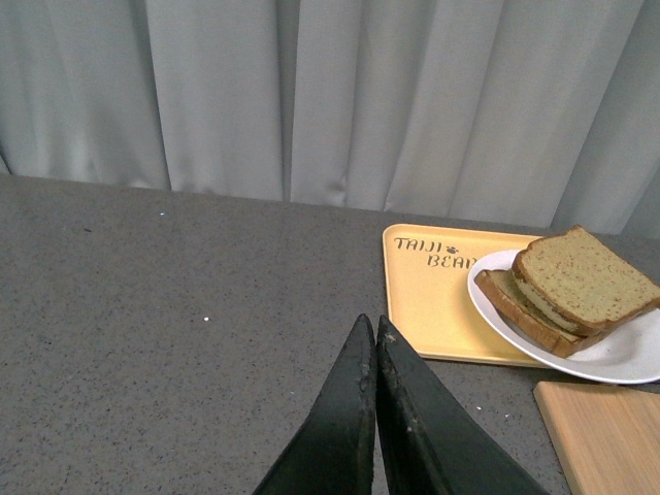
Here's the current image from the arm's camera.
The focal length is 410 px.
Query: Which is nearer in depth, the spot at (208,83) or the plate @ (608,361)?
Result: plate @ (608,361)
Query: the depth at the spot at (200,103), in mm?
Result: 548
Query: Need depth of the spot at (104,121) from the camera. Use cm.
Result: 57.0
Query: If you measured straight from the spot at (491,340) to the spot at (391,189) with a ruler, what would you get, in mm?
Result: 266
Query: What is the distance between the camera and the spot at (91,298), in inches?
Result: 17.4
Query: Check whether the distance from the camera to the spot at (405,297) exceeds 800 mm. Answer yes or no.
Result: No.
